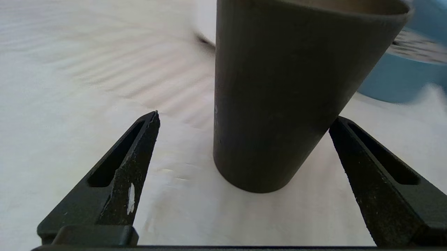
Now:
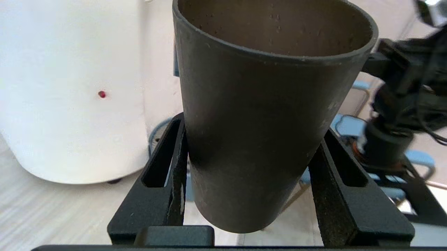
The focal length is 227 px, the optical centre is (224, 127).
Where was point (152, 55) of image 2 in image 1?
out of view
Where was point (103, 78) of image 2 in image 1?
out of view
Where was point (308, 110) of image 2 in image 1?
on the gripper
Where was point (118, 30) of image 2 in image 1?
out of view
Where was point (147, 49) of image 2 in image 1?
out of view
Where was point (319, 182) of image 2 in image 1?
on the gripper
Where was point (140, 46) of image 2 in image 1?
out of view
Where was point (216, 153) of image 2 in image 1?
on the gripper
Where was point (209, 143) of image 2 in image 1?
on the gripper
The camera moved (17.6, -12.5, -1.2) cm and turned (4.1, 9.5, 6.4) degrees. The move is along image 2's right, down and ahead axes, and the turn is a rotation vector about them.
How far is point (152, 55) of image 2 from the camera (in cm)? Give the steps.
In image 1: out of view, so can't triangulate
Estimated depth: about 24.7 cm
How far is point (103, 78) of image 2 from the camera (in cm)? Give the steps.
In image 1: out of view, so can't triangulate
Estimated depth: about 21.8 cm
